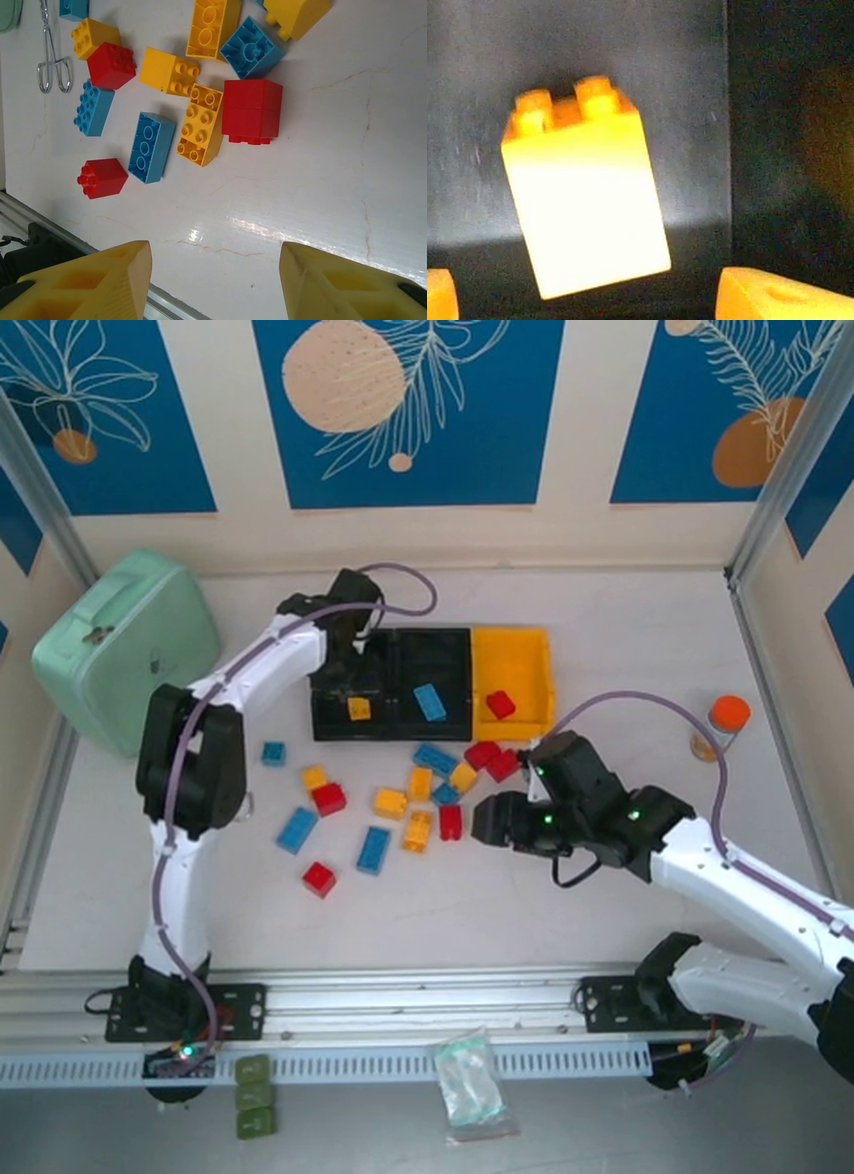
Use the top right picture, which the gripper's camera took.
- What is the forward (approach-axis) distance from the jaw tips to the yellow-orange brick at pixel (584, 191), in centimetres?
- About 2.4 centimetres.
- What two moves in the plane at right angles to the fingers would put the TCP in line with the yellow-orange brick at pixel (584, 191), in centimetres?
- 0.0 centimetres to the left, then 0.6 centimetres up.
